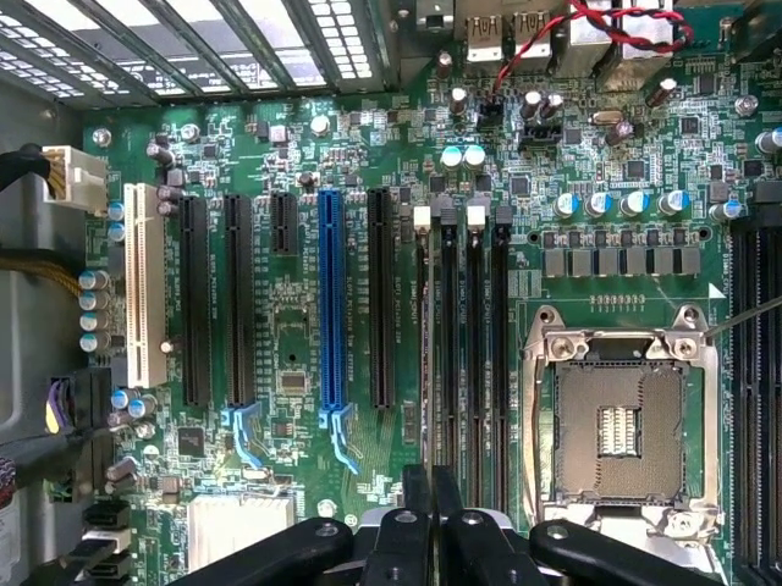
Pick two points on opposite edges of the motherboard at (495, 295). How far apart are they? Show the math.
True span ≈ 27.2 cm
Opposite edges: (82, 297), (733, 294)
Span in the image = sqrt((733 - 82)^2 + (297 - 294)^2) = 651 px
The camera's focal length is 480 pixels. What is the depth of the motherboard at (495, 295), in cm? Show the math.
Distance = focal length * true span / span in the image = 480 * 27.2 / 651 = 20.1 cm
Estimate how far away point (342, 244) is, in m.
0.202
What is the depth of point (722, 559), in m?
0.192
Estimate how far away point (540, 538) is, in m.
0.090
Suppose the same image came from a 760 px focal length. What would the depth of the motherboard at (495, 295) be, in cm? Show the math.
Distance = focal length * true span / span in the image = 760 * 27.2 / 651 = 31.8 cm
